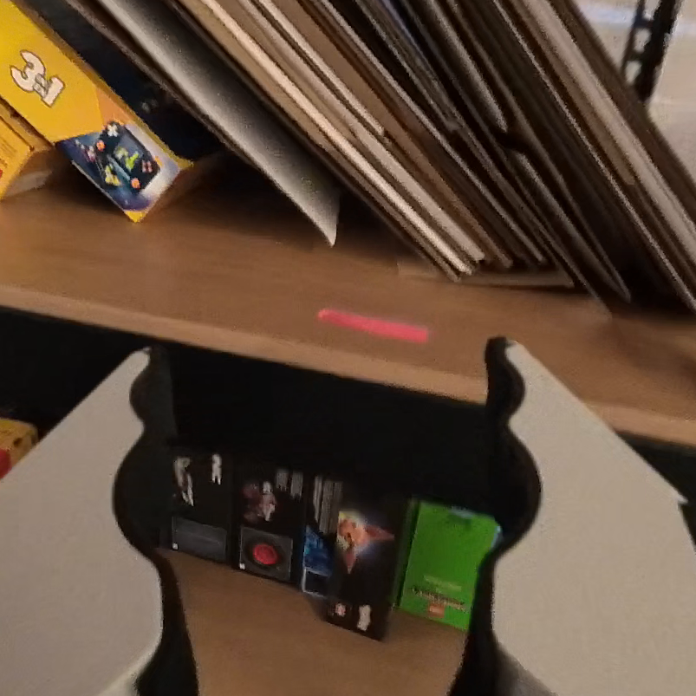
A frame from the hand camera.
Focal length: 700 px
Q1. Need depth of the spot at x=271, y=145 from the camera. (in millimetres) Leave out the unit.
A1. 408

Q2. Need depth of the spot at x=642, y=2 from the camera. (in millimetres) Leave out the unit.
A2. 743

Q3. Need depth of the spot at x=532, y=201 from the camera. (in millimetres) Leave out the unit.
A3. 362

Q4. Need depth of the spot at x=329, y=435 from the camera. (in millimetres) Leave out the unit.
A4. 303

